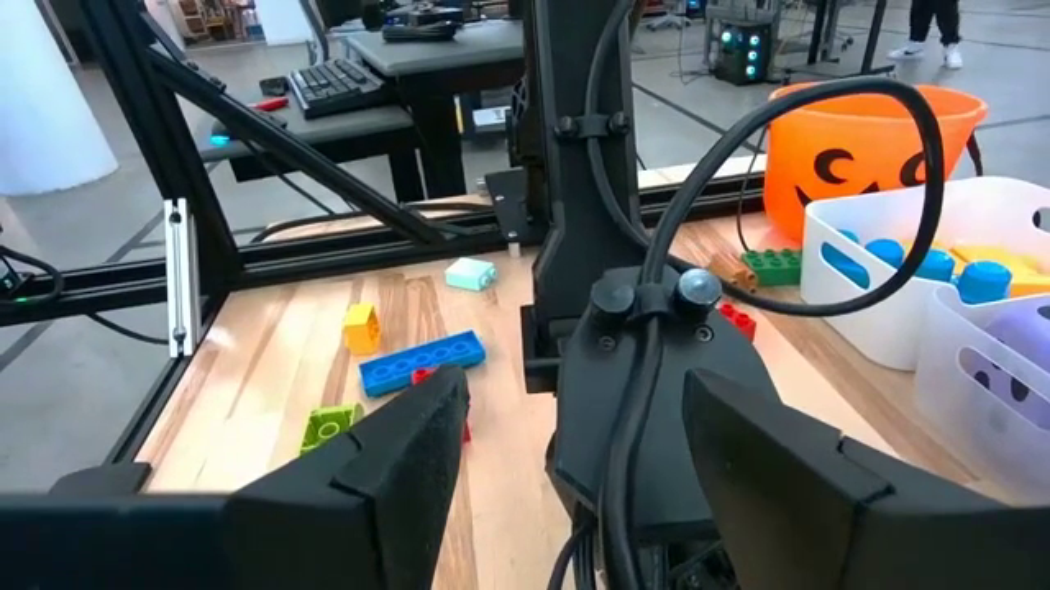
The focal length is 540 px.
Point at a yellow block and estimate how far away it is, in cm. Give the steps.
Location: (358, 322)
Edge pixels: (361, 304), (361, 353)
Span in the image = 353 - 304 = 49 px
Physical span ≈ 4.2 cm
Depth = focal length * physical span / span in the image = 540 * 4.2 / 49 = 46.3 cm
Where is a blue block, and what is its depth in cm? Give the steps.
Location: (456, 349)
Edge pixels: (361, 383), (481, 343)
Span in the image = sqrt((481 - 361)^2 + (383 - 343)^2) = 126 px
Physical span ≈ 9.8 cm
Depth = focal length * physical span / span in the image = 540 * 9.8 / 126 = 42.0 cm
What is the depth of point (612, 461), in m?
0.133
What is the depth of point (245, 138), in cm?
49.6
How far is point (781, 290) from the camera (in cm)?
48.5
